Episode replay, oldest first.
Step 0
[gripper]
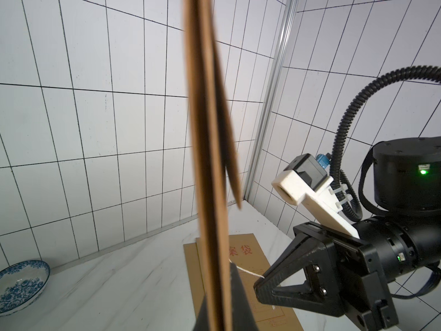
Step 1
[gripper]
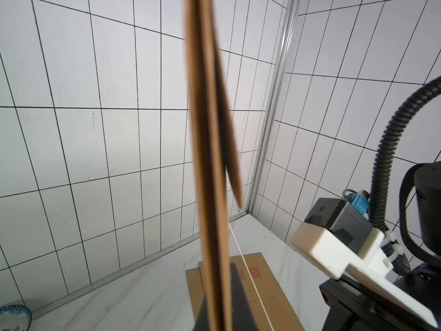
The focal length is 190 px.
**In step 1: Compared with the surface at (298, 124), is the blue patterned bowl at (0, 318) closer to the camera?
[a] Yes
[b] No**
[a]

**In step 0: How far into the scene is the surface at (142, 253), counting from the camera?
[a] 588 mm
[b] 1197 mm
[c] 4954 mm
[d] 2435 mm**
[a]

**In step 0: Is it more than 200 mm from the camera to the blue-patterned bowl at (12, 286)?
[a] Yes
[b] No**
[a]

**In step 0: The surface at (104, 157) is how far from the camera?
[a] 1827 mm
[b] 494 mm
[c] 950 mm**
[b]

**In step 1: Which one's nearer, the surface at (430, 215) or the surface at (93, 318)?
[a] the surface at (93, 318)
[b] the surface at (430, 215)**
[b]

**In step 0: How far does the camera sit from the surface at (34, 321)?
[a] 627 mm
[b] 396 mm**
[b]

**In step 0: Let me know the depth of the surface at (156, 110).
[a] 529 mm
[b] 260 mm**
[a]

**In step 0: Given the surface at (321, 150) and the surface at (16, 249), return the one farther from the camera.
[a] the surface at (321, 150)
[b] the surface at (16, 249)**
[a]

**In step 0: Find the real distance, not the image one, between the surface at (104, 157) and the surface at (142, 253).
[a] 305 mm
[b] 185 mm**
[a]

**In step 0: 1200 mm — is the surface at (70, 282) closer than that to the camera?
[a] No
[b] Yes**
[b]

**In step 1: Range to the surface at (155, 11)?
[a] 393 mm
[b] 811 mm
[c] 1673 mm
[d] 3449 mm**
[a]

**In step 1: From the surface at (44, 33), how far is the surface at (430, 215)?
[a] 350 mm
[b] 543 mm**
[b]

